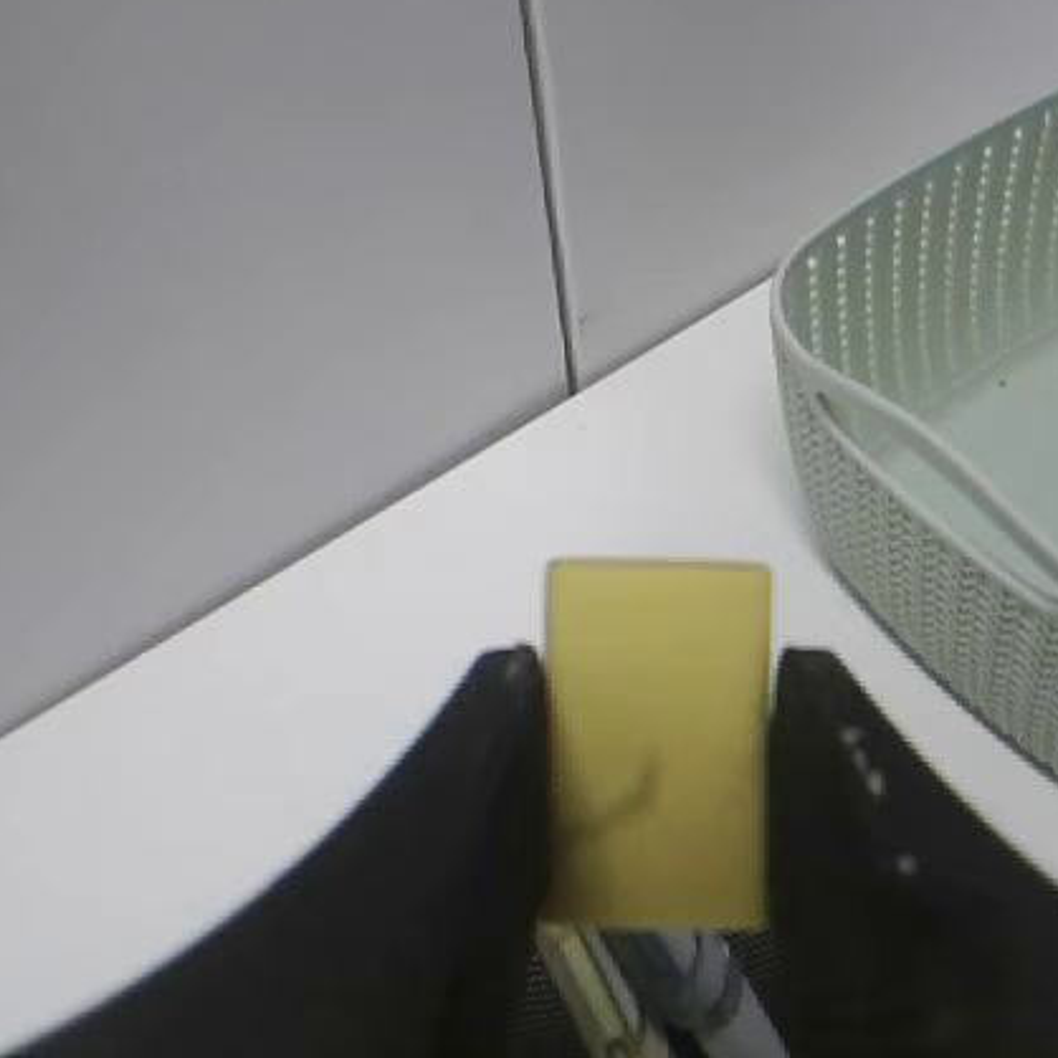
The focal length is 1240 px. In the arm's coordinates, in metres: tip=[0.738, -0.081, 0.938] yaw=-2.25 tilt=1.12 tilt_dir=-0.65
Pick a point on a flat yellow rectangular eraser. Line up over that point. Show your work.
Flat yellow rectangular eraser: at (659, 742)
Where the gripper would land: (656, 771)
Offset right in the image: about 0.000 m
Offset up in the image: about -0.001 m
Image right, in the arm's axes = (cos(yaw), sin(yaw)) = (cos(-2.25), sin(-2.25)) = (-0.628, -0.778)
Image up, in the arm's axes = (-sin(yaw), cos(yaw)) = (0.778, -0.628)
Move = offset right * image right + offset up * image up = 0.000 * (-0.628, -0.778) + (-0.001) * (0.778, -0.628) = (-0.001, 0.001) m
Goal = tip + move = (0.738, -0.081) + (-0.001, 0.001) = (0.737, -0.080) m
Distance to move = sqrt((-0.001)^2 + 0.001^2) = 0.001 m
Lined up to begin with (within 0.02 m)? 0.001 < 0.02, so yes
